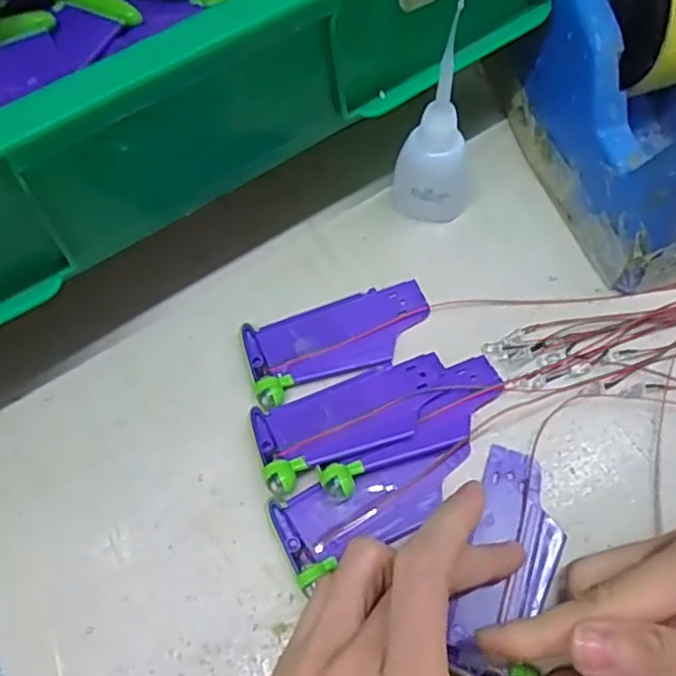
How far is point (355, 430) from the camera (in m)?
0.26
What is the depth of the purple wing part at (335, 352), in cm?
29.3
